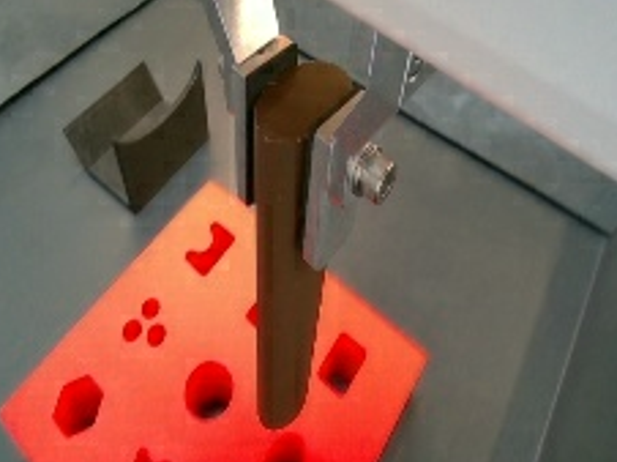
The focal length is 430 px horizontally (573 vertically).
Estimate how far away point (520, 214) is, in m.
0.453
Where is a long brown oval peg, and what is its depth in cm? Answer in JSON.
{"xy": [288, 113], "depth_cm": 12.4}
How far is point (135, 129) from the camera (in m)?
0.508
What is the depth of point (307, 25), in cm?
57.0
